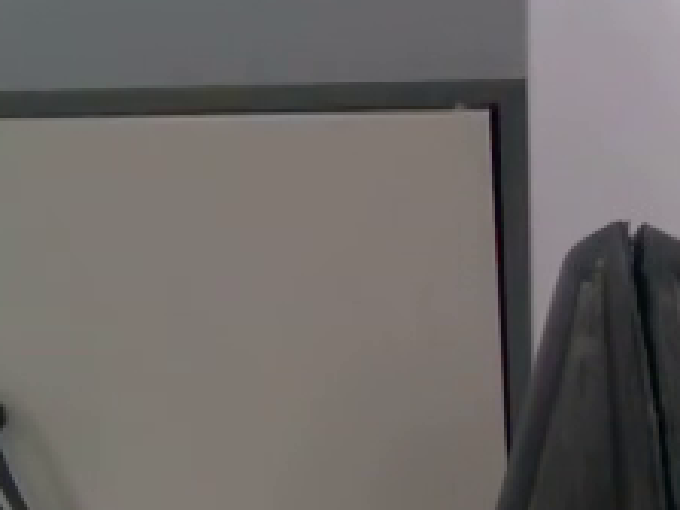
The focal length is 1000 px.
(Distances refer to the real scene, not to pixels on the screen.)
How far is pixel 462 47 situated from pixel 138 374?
0.593ft

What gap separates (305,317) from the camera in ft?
1.244

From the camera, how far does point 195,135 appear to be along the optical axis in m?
0.341

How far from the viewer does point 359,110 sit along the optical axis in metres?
0.327

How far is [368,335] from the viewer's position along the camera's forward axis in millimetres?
379

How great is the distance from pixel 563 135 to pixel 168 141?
336 mm

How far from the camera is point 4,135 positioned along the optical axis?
1.164ft

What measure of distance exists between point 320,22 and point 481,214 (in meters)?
0.087

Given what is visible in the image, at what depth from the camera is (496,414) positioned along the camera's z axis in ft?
1.296

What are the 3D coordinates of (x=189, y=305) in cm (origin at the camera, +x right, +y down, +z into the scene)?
(-5.3, 1.9, 38.5)

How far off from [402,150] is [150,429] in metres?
0.174

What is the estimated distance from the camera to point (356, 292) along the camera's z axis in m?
0.368

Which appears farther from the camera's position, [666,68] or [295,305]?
[666,68]

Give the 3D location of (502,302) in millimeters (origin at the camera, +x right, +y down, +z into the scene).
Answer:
(58, 17, 361)

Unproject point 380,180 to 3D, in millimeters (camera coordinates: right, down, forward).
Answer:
(14, -24, 338)

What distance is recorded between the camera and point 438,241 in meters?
0.348

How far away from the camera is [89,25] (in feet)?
1.246

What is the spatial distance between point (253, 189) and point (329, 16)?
68 mm

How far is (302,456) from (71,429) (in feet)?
0.305

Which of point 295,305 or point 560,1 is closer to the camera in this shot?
point 295,305
